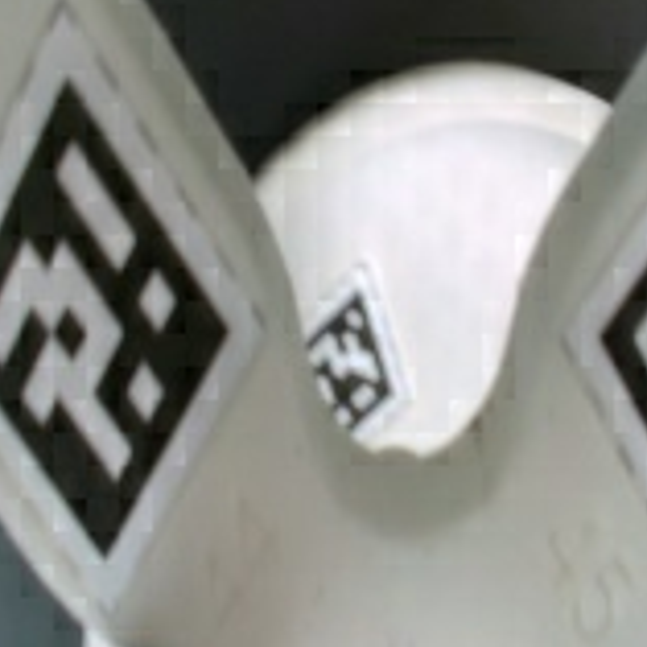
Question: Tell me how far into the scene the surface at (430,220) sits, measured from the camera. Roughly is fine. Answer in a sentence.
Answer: The z-distance from the camera to the surface at (430,220) is 7 in.

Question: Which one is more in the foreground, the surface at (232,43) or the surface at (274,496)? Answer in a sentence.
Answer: Of the surface at (274,496) and the surface at (232,43), the one nearer the lens is the surface at (274,496).

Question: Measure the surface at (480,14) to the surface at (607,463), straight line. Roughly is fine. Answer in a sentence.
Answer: The segment joining the surface at (480,14) and the surface at (607,463) has a length of 5 in.

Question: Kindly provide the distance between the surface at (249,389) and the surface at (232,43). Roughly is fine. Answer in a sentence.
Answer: The 3D distance between the surface at (249,389) and the surface at (232,43) comes to 4 in.

